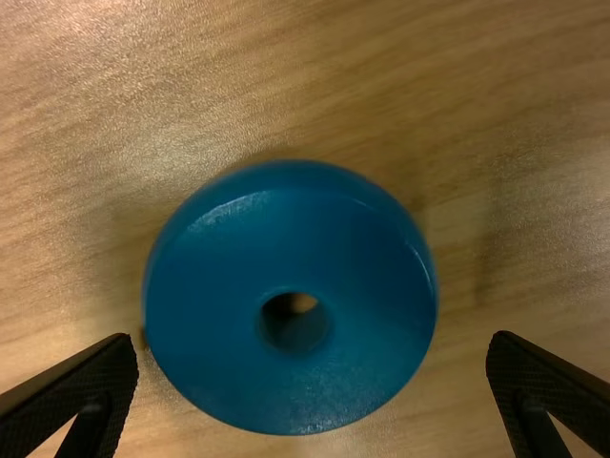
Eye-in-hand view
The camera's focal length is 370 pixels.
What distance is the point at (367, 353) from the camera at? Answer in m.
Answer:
0.083 meters
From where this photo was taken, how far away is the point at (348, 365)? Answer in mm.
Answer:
84 millimeters
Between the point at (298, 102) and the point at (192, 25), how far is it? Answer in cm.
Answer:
2.7 centimeters
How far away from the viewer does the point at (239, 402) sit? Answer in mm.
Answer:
85 millimeters
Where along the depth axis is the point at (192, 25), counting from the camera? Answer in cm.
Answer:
7.6 centimeters
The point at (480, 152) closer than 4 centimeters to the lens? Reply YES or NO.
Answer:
NO
